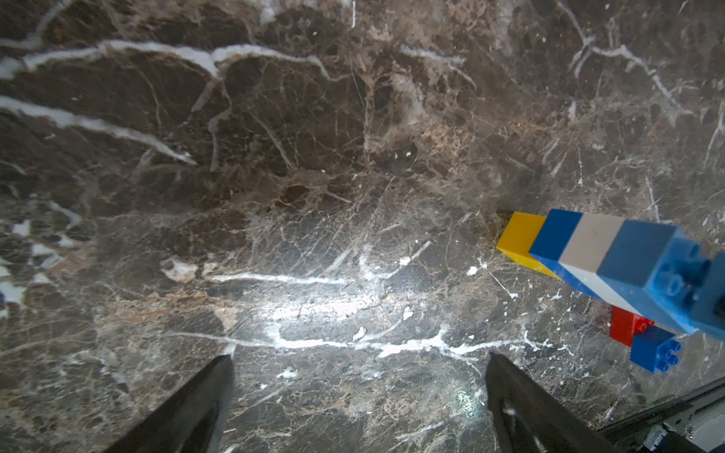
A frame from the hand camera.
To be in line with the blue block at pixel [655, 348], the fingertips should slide 30 centimeters right.
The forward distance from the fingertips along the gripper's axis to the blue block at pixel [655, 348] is 11 centimeters.
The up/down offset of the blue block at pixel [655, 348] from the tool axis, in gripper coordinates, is 13 centimeters down.
